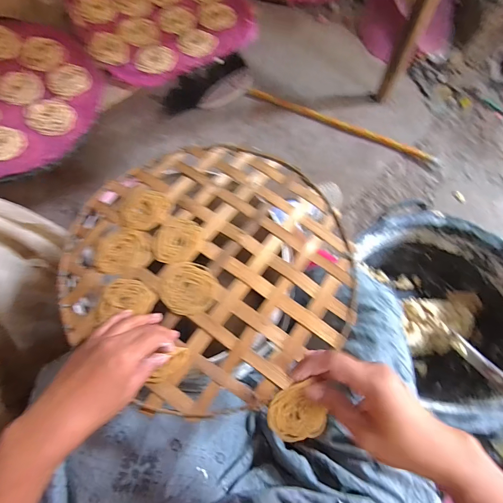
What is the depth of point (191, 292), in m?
0.423
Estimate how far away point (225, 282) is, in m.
0.440
